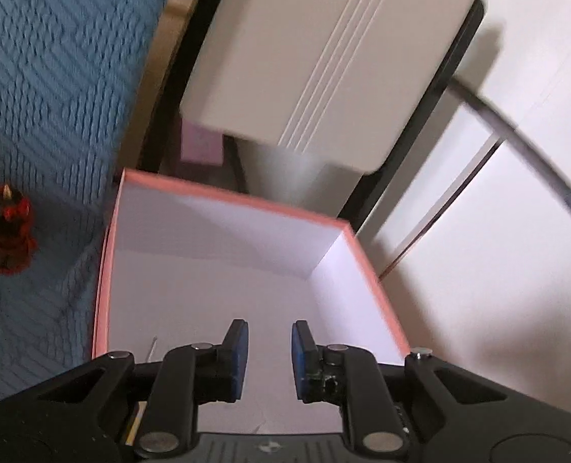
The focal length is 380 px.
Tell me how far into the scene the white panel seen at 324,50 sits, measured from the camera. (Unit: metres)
0.389 m.

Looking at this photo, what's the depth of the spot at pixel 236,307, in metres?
0.471 m.

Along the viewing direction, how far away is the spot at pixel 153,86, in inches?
15.1 in.

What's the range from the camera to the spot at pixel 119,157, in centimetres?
41.0 cm.

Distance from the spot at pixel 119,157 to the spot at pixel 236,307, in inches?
9.2 in.

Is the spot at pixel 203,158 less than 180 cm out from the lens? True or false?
True.

